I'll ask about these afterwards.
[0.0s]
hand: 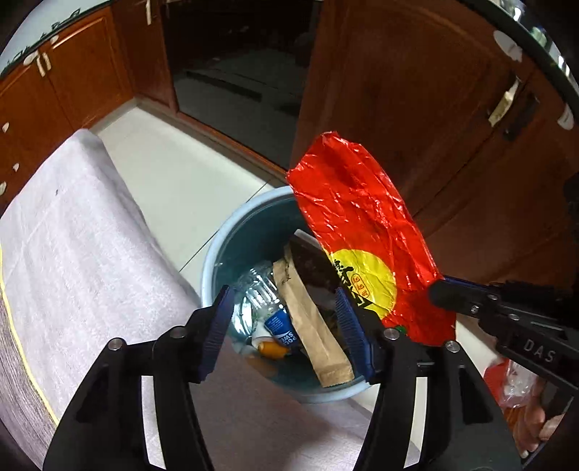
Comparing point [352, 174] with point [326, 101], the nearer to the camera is point [352, 174].
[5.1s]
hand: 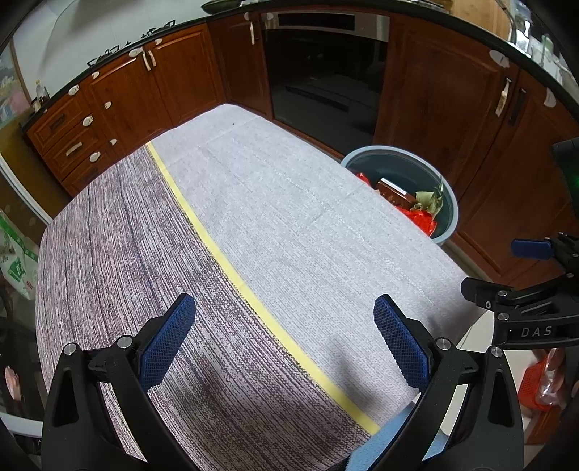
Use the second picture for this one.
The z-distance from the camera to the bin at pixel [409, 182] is 0.41 m.
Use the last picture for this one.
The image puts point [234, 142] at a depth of 0.34 m.
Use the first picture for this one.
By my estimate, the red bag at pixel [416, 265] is 0.14 m from the camera.
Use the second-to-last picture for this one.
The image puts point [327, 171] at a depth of 0.17 m.
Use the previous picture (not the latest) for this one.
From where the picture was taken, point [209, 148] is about 0.84 m away.
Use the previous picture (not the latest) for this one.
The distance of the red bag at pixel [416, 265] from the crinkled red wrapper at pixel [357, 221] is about 0.06 m.
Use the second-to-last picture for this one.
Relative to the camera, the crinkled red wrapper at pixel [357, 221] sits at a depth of 0.17 m.
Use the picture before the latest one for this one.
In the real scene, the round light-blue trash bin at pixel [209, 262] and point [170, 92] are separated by 0.86 m, point to point.
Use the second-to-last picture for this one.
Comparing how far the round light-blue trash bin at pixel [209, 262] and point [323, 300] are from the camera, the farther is point [323, 300].
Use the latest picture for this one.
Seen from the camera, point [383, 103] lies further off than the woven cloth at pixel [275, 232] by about 0.31 m.
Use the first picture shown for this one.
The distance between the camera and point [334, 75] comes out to 0.34 m.
